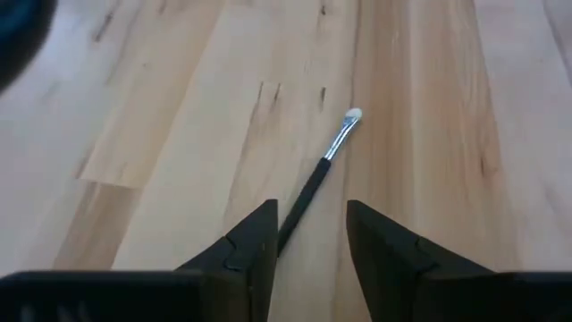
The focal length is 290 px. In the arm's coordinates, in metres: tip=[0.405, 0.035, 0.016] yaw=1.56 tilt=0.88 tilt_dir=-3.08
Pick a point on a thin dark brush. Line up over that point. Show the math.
Thin dark brush: pixel (317, 176)
Spot straight below the gripper: (315, 236)
Offset right in the picture ~ 0.003 m
Offset up in the picture ~ 0.029 m
Picture right, in the arm's axes = (cos(yaw), sin(yaw)) = (cos(1.56), sin(1.56)) = (0.011, 1.000)
Picture up, in the arm's axes = (-sin(yaw), cos(yaw)) = (-1.000, 0.011)
Move = offset right * picture right + offset up * picture up = 0.003 * (0.011, 1.000) + 0.029 * (-1.000, 0.011) = (-0.029, 0.003) m
New position = tip + move = (0.405, 0.035) + (-0.029, 0.003) = (0.376, 0.038) m
Distance to move = sqrt((-0.029)**2 + 0.003**2) = 0.029 m
Lined up to begin with (within 0.02 m)? 0.029 >= 0.02, so no
